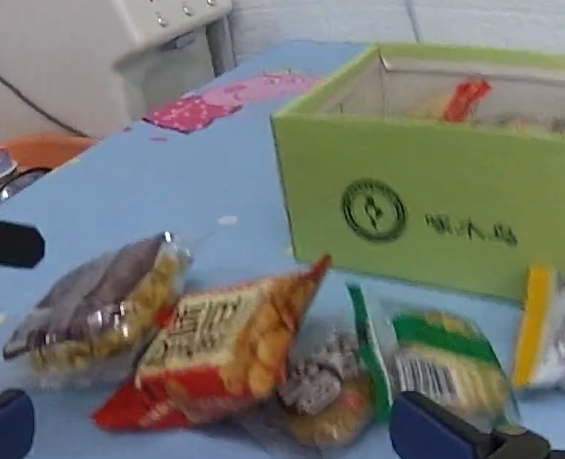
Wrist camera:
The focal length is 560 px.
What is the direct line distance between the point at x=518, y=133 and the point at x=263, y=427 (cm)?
16.4
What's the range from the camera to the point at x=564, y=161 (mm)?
222
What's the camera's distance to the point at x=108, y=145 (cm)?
56.2
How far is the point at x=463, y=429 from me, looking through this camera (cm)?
10.4
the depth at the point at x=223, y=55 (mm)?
912
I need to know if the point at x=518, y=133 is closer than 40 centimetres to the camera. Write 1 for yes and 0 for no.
1
